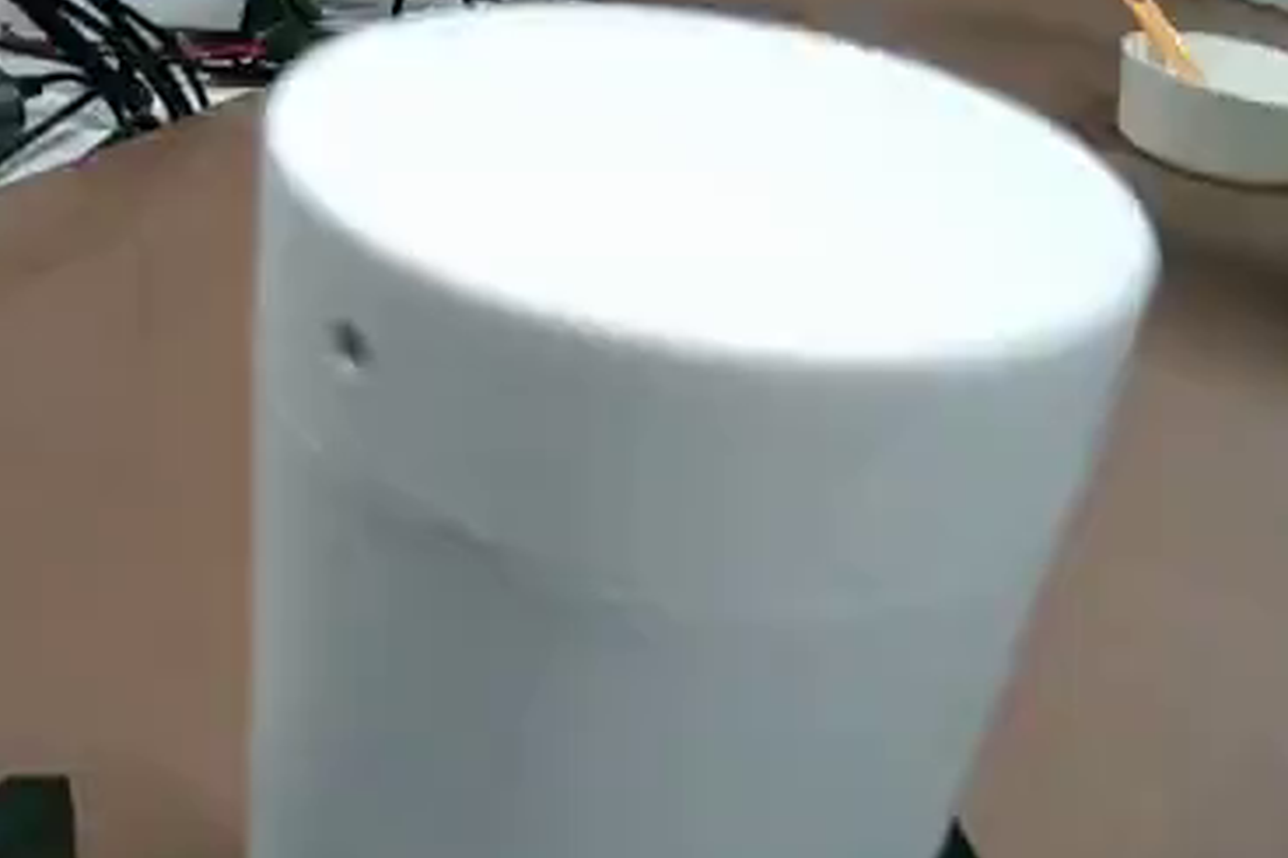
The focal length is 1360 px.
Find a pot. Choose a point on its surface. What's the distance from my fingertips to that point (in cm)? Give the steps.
Where the fingertips would meet: pixel (480, 800), depth ≈ 15.6 cm
Pot: pixel (652, 551), depth ≈ 7.3 cm
Forward = object depth − fingertip depth = 7.3 − 15.6 = -8.3 cm
Right of the fingertips ≈ 1.4 cm
Down from the fingertips ≈ -4.0 cm
Total distance = √(forward² + right² + down²) = √((-8.3)² + 1.4² + (-4.0)²) = 9.3 cm
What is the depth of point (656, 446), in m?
0.070
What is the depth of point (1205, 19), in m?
0.985
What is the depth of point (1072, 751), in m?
0.298
